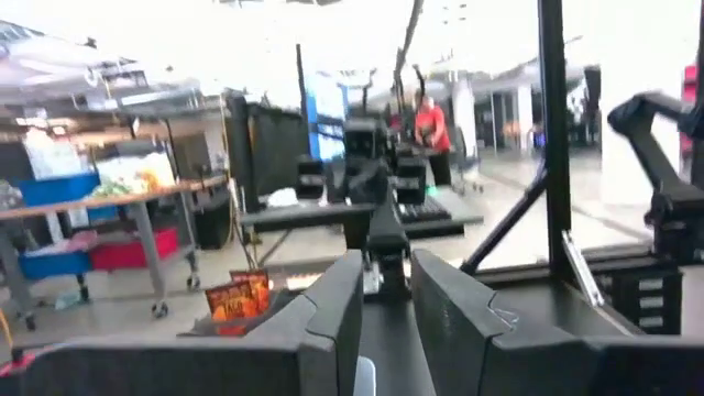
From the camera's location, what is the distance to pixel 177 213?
11.298 feet

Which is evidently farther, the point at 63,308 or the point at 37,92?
the point at 37,92

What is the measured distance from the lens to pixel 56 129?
4.50 meters

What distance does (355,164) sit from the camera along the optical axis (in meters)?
0.50

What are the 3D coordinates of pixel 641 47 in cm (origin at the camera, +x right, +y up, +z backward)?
(314.4, 168.4, -387.0)

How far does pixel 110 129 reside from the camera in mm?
4765

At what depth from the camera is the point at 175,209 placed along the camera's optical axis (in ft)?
11.52

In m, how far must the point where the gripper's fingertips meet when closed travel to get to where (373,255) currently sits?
0.67

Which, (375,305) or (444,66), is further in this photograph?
(444,66)

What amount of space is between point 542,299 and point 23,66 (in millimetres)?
6204

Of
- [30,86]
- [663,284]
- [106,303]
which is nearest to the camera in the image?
[663,284]

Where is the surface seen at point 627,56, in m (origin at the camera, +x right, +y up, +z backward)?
(3.068, 1.631, -3.974)

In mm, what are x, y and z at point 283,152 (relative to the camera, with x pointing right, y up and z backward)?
(-281, 191, -1391)

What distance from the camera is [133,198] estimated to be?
2.74m

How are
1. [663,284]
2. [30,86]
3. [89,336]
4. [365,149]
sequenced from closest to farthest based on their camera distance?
1. [365,149]
2. [663,284]
3. [89,336]
4. [30,86]

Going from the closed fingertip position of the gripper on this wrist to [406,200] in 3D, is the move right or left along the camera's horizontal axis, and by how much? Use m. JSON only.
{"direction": "right", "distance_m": 0.062}

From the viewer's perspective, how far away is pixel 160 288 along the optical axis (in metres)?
3.00

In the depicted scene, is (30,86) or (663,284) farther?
(30,86)

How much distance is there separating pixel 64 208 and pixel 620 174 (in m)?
5.70

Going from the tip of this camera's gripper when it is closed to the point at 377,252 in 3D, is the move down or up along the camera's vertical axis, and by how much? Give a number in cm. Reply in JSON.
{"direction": "down", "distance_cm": 9.1}

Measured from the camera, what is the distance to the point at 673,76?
3.73 meters

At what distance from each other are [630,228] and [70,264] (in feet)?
17.29

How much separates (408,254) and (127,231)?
3275mm

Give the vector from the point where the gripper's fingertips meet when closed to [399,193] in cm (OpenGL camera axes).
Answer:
(5.2, 3.1, -39.0)

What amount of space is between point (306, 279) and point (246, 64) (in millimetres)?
3731

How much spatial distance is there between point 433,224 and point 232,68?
382.3 centimetres

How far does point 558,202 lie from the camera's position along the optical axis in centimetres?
73.6
